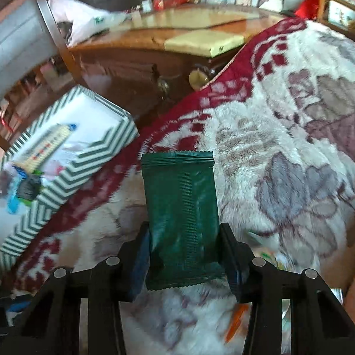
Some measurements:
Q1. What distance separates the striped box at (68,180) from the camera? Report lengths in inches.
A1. The camera sees the striped box at (68,180) at a depth of 7.1 in.

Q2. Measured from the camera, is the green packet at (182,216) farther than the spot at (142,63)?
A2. No.

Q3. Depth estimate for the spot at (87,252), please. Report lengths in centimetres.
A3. The distance between the lens and the spot at (87,252) is 17.0 cm.

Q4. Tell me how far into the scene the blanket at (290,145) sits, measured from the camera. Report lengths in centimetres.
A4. The blanket at (290,145) sits 19.2 cm from the camera.

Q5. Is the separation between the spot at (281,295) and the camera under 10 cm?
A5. Yes.

